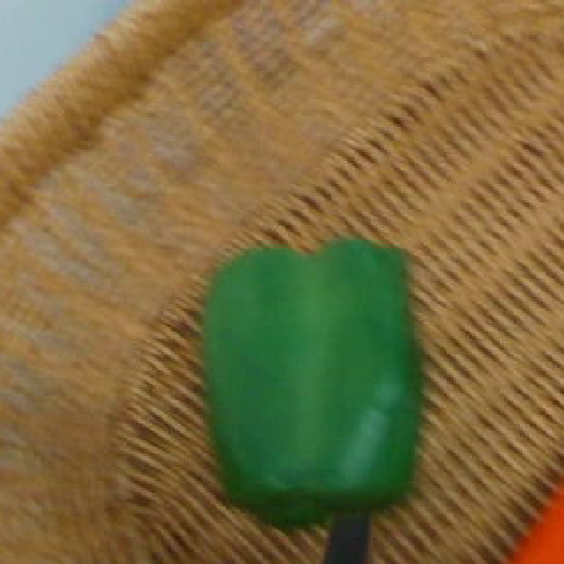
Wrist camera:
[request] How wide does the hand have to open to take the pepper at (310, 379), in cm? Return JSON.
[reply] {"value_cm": 6.0}
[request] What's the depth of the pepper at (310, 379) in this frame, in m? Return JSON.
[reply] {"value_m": 0.288}
